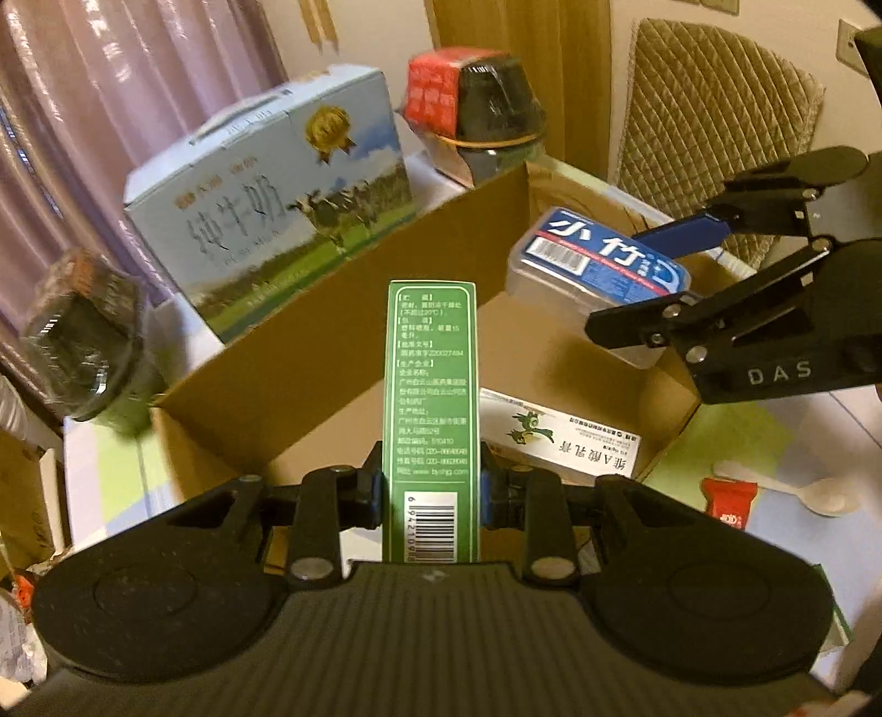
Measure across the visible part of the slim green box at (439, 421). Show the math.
Actual size ~ 2.8 cm
Edge pixels: (384, 421), (477, 421)
Size in the image = 477 - 384 = 93 px
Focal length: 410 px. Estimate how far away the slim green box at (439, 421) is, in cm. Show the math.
Depth = focal length * actual size / size in the image = 410 * 2.8 / 93 = 12.3 cm
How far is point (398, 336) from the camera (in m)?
0.13
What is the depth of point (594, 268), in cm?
16.6
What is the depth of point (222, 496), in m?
0.08
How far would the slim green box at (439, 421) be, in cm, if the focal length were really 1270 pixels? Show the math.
Depth = focal length * actual size / size in the image = 1270 * 2.8 / 93 = 38.2 cm
